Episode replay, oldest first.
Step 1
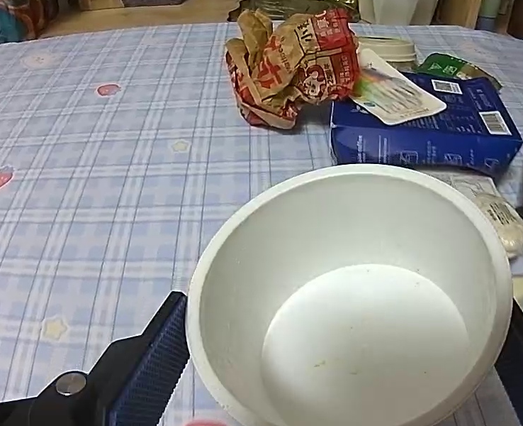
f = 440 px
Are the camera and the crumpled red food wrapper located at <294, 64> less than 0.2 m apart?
nope

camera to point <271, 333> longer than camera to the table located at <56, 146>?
nope

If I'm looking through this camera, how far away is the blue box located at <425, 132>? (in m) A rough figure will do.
0.30 m

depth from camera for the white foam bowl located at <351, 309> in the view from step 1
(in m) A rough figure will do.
0.13 m

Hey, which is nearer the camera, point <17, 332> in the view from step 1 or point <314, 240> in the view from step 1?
point <314, 240> in the view from step 1

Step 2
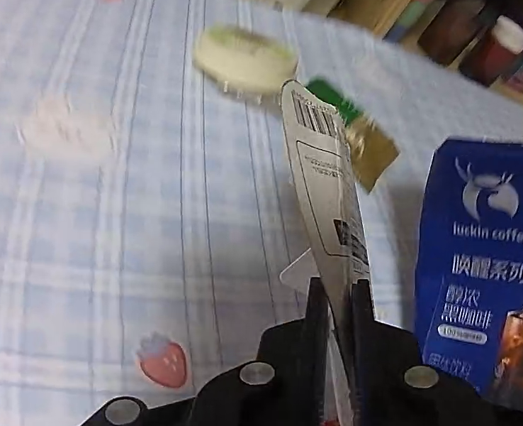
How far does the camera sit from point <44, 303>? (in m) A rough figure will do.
0.20 m

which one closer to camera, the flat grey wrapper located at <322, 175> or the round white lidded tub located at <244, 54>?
the flat grey wrapper

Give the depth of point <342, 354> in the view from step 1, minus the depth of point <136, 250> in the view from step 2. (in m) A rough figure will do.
-0.12 m

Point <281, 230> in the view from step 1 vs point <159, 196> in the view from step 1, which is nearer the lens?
point <281, 230> in the view from step 1

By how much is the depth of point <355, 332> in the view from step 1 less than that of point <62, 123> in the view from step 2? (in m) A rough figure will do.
0.14 m

